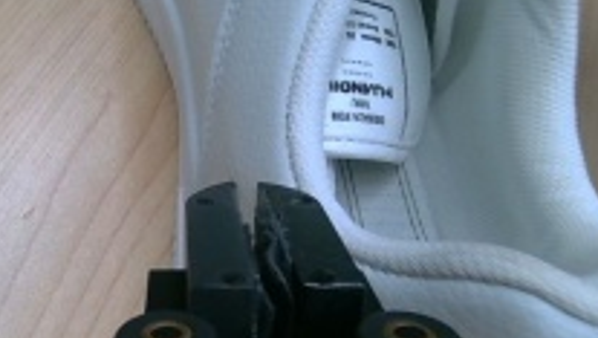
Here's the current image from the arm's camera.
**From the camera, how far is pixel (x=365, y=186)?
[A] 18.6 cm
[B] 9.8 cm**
A

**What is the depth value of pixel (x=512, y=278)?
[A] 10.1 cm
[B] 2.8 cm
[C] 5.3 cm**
A

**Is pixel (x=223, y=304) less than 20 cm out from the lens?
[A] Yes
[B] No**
A

